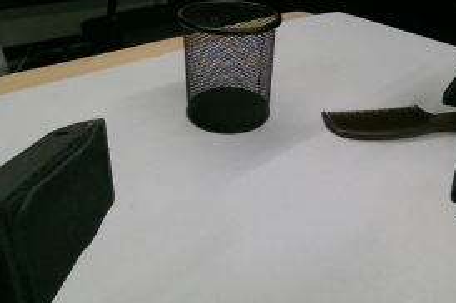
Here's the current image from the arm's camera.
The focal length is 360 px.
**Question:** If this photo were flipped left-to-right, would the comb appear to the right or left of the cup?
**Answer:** Left

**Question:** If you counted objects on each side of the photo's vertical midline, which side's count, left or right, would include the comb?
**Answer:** Right

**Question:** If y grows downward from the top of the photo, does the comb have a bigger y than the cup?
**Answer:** Yes

